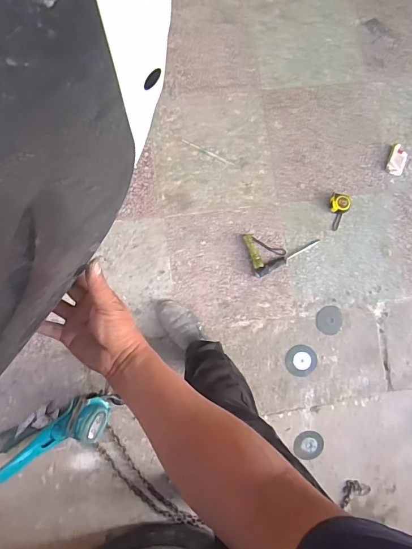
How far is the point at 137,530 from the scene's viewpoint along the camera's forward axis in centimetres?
120.8

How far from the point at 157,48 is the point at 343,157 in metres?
1.174

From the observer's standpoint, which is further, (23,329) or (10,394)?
(10,394)

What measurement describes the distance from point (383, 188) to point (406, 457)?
95.6 cm

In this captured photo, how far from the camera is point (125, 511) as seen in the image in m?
1.224

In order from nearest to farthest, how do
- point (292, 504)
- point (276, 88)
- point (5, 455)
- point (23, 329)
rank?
1. point (292, 504)
2. point (23, 329)
3. point (5, 455)
4. point (276, 88)

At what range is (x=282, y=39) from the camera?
133.0 centimetres

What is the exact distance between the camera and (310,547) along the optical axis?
27.3 cm

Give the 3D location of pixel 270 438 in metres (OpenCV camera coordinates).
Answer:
(0.109, 0.277, 0.629)

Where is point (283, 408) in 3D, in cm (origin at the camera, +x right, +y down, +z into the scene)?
(25.8, 44.9, 124.1)

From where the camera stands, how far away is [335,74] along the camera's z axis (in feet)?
4.373

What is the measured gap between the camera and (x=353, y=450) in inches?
51.07

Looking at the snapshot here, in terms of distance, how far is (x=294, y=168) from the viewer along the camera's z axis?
4.258 ft

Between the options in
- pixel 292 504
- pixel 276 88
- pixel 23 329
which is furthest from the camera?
pixel 276 88

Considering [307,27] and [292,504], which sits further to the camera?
[307,27]

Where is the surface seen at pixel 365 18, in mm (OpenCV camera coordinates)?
(591, -950, 1380)

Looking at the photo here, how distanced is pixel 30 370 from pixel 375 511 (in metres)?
1.288

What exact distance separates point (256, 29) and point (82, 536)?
183.9 cm

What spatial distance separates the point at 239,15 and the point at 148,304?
1.076 meters

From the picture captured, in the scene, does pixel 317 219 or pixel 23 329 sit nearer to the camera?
pixel 23 329

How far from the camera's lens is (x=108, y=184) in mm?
315

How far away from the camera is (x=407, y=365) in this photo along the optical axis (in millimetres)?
1286

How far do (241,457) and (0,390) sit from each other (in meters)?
1.053
